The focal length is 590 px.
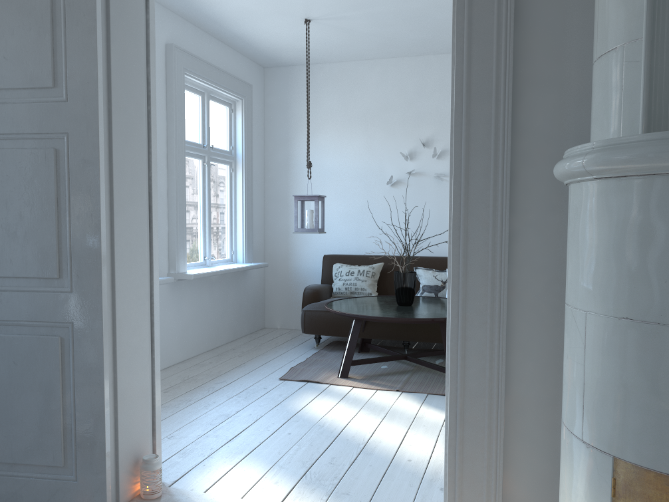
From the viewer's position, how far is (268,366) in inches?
186

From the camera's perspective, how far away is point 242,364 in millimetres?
4815

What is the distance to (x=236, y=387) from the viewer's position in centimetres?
411

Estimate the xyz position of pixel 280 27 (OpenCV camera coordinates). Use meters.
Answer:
(-0.46, -1.90, 5.05)

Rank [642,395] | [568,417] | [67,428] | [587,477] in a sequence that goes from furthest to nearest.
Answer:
1. [67,428]
2. [568,417]
3. [587,477]
4. [642,395]

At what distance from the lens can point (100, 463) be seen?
2264 mm

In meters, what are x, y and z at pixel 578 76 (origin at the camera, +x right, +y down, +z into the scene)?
(0.74, -0.53, 1.79)

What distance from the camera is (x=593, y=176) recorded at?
4.47 ft

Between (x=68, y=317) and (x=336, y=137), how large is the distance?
4.28 m

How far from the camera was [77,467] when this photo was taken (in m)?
2.28

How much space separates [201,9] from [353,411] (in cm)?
326

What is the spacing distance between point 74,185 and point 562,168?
5.64 feet

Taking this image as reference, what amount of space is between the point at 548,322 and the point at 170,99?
12.0 feet

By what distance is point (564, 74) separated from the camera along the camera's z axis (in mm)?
1802

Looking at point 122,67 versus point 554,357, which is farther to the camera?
point 122,67

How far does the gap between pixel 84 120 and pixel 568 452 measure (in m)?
1.96

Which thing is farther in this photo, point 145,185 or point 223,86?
point 223,86

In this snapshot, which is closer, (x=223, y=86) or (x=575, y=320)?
(x=575, y=320)

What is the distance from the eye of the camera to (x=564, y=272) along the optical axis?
183cm

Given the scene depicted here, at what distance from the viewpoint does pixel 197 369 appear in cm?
463

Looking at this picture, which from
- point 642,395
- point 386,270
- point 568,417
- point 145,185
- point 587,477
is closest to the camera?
point 642,395

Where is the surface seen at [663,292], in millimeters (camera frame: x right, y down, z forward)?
(685, 87, 1225)

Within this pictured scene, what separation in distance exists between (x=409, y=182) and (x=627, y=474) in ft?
15.7
